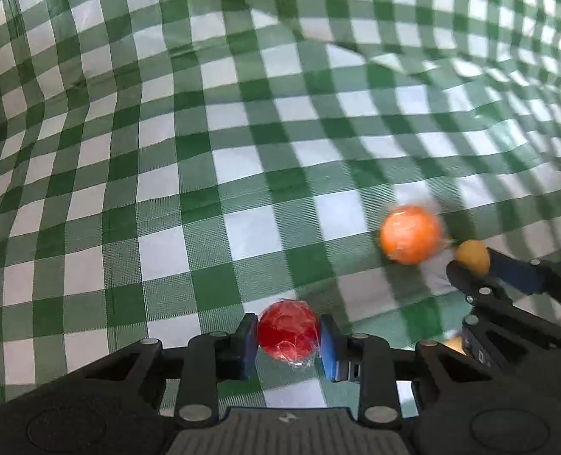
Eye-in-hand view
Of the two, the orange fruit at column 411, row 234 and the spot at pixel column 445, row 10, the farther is the spot at pixel column 445, row 10.
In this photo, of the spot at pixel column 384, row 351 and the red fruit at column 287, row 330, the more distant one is the red fruit at column 287, row 330.
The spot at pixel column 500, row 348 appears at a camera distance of 11 cm.
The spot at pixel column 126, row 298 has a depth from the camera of 17 cm.
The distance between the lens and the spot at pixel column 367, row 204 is 21 cm.
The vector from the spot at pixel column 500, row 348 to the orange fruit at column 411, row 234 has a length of 9 cm.
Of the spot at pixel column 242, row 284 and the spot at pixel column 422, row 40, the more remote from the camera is the spot at pixel column 422, row 40.
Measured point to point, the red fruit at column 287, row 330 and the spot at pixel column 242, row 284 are 6 cm apart.
